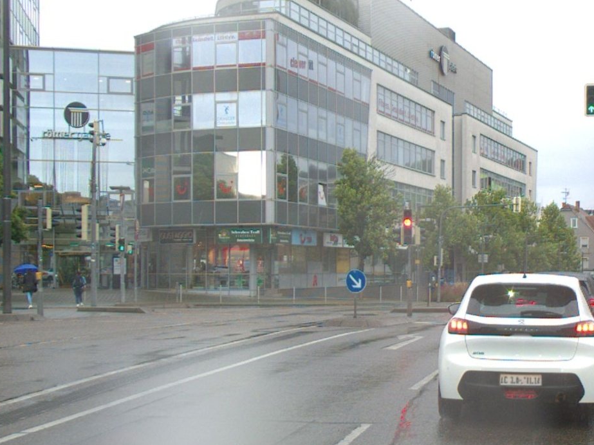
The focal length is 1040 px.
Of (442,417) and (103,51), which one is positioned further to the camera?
(103,51)

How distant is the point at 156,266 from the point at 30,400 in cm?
5964

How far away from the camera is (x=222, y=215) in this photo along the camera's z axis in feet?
215

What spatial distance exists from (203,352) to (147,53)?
54102mm

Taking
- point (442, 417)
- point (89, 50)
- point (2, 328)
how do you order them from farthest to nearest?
point (89, 50) > point (2, 328) > point (442, 417)

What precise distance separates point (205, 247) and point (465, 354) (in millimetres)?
70741

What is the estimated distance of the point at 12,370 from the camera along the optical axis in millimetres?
14539

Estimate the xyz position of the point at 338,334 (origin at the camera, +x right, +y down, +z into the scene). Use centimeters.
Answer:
(88, 229, 2230)

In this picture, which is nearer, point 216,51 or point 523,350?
point 523,350

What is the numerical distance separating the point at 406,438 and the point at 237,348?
31.5 ft

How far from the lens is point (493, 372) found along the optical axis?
31.7 feet

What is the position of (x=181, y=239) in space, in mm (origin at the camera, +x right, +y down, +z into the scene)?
(-7247, 1049, 67484)

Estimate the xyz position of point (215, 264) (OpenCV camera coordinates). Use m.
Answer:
(-5.67, 2.84, 74.77)

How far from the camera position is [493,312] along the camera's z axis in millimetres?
9842

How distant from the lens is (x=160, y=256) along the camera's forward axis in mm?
71323

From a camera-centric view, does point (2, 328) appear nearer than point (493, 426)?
No

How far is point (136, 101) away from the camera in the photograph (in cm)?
7062

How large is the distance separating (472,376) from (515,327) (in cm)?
61

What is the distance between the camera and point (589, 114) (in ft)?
106

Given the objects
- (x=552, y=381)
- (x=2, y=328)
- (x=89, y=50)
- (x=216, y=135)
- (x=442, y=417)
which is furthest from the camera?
(x=89, y=50)

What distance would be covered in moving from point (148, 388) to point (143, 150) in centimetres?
5831

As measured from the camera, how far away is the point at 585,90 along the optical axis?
32229 millimetres

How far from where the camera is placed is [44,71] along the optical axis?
7730cm
